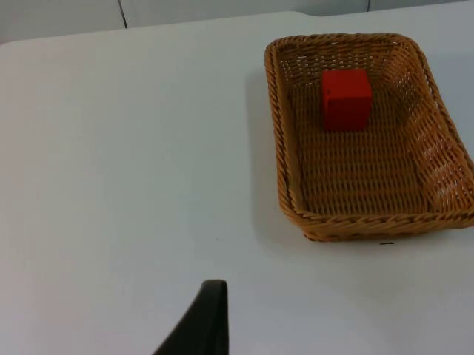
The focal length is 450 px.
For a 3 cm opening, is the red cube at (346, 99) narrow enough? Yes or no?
no
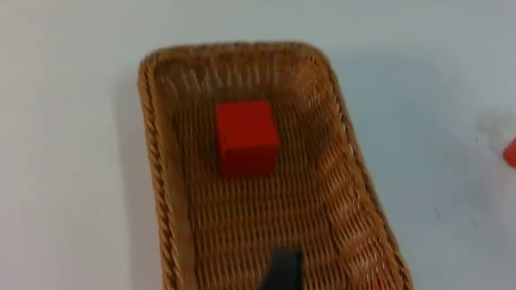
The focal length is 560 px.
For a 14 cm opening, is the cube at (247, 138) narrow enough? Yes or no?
yes
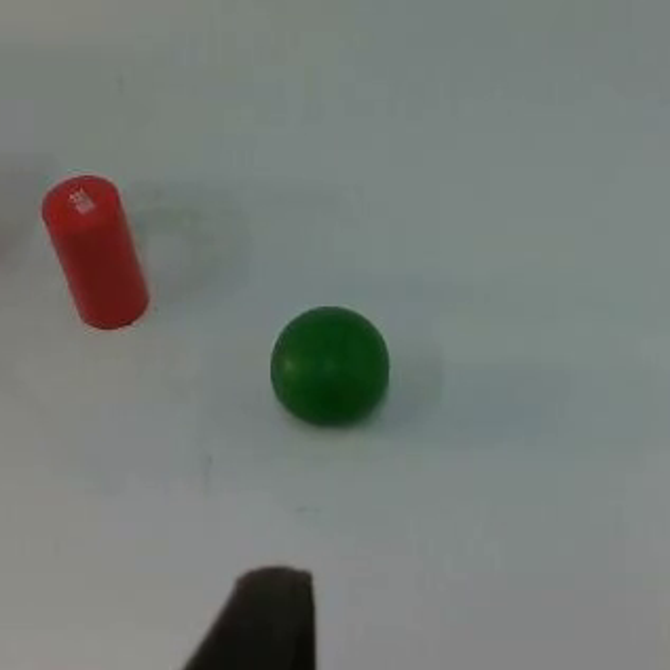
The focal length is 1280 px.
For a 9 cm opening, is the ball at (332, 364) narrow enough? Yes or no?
yes
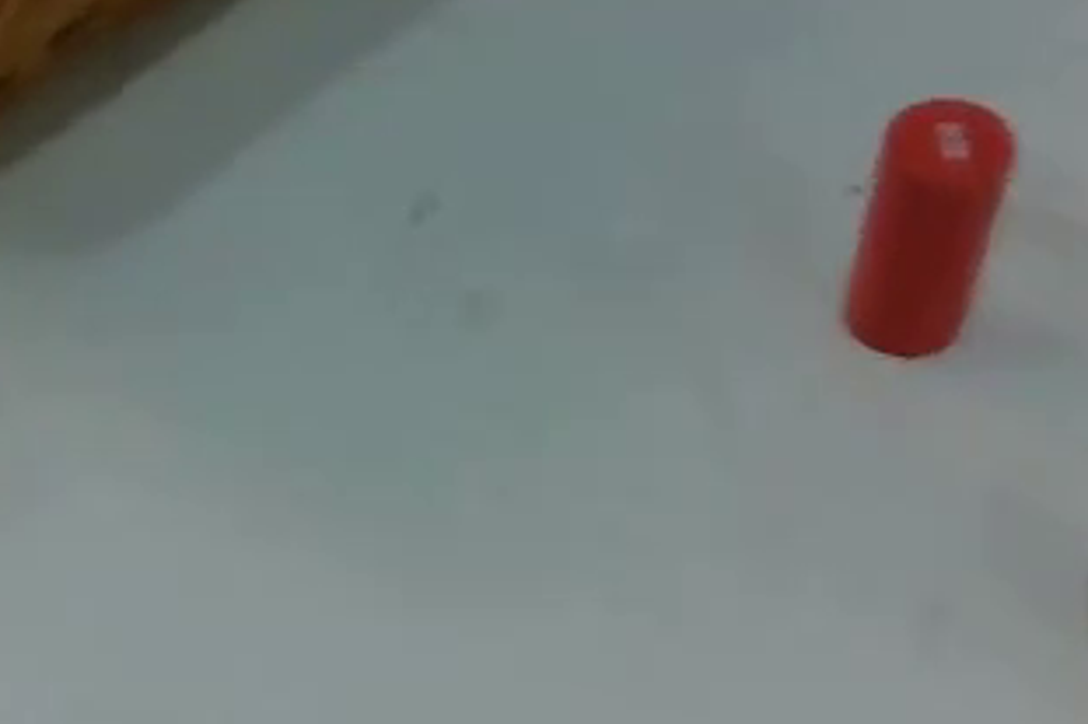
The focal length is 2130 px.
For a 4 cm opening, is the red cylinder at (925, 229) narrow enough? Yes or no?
yes
